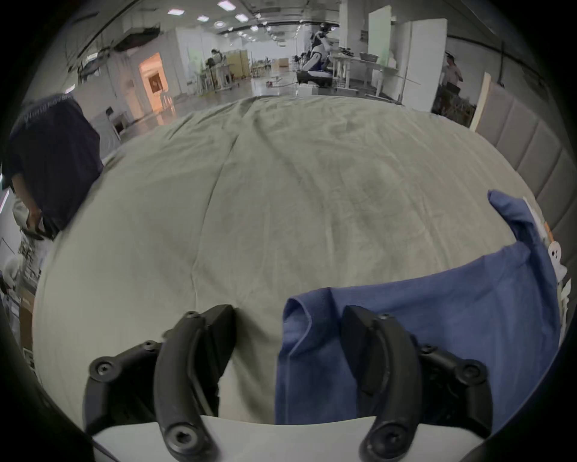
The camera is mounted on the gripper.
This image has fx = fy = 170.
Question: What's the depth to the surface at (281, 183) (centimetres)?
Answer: 16.9 centimetres

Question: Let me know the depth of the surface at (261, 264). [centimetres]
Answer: 12.1 centimetres

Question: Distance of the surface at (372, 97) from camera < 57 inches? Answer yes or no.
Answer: no

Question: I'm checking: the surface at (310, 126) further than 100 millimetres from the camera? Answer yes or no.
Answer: yes

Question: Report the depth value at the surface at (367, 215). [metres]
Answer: 0.141 metres

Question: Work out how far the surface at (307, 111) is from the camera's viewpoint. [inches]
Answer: 12.2 inches

